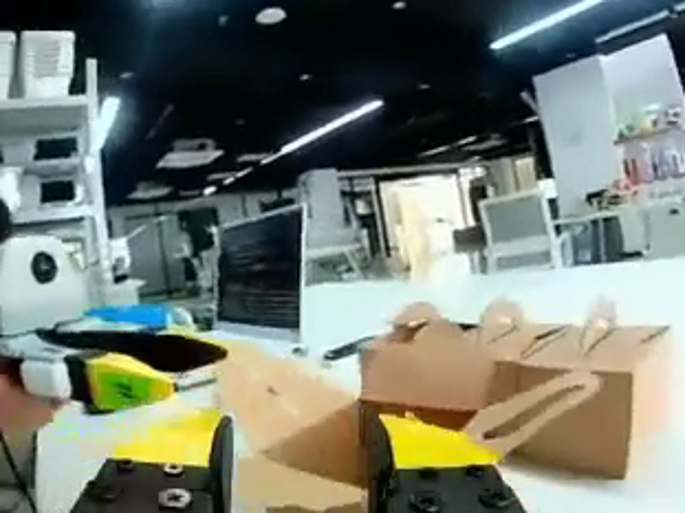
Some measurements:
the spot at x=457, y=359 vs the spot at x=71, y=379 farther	the spot at x=457, y=359
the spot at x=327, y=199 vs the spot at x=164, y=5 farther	the spot at x=327, y=199
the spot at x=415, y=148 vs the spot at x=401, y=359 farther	the spot at x=415, y=148
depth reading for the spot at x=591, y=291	0.809 m
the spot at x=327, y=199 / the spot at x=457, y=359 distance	5.376 m
